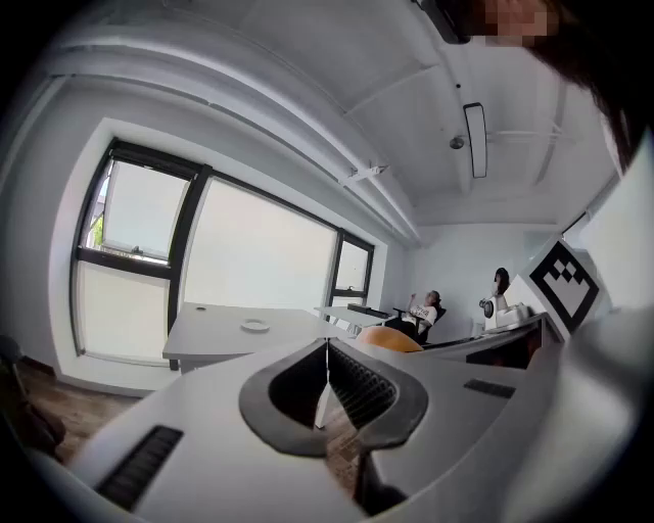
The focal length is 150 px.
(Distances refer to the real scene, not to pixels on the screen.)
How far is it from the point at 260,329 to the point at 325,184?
4.603ft

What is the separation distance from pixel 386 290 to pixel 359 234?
3.640 feet

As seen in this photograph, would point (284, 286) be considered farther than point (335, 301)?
No

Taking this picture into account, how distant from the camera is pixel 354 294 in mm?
2330

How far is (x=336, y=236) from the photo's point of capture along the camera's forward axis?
202.8cm

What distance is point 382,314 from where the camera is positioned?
1.504 meters

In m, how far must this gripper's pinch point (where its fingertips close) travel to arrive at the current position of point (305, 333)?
0.734

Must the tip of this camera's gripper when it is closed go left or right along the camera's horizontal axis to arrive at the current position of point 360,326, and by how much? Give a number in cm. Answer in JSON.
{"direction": "right", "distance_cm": 25.9}

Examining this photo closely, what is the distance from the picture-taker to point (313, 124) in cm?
75.8

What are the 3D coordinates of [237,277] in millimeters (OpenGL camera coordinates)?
(-784, -143, -1254)

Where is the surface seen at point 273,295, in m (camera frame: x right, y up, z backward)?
(-0.535, -0.351, -1.498)

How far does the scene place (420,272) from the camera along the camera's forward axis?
9.242 ft

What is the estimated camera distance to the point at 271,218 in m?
1.448

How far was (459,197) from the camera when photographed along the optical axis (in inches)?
97.55

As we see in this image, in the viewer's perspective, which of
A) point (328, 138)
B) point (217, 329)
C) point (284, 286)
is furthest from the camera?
point (284, 286)

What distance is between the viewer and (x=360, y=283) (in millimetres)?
2486

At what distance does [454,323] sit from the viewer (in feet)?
7.274

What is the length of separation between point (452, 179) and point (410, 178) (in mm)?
789

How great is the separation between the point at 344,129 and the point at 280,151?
3.007ft

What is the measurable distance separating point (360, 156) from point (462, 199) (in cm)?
295.4

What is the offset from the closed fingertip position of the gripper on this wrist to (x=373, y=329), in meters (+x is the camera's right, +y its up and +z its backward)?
(0.036, -0.011, -0.024)

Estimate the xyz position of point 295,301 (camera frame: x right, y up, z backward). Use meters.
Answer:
(-0.340, -0.458, -1.683)

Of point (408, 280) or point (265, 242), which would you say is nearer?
point (265, 242)

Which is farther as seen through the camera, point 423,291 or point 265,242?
point 423,291

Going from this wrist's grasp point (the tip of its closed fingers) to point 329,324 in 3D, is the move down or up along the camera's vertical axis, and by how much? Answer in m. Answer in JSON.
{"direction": "down", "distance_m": 0.377}

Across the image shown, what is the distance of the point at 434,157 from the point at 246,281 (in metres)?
3.076

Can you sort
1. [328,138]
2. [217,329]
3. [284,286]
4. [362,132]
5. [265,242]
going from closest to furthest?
[217,329] < [328,138] < [265,242] < [284,286] < [362,132]
